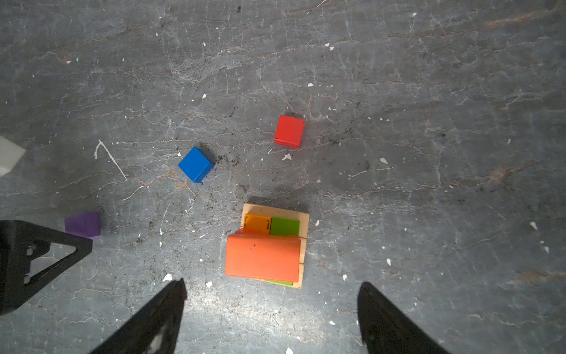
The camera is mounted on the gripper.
If the tower stays put and the blue cube at 196,164 is nudged so they separate, which way is the blue cube at 196,164 nudged, right or left, as the camera sees it?
Answer: Left.
To get the green block at 284,226 sliding toward the blue cube at 196,164, which side of it do I hit, left or right, camera view?
Answer: Right.
Would the blue cube at 196,164 need a longer hook than the red-orange bar to pull it in to the camera?
Answer: Yes.
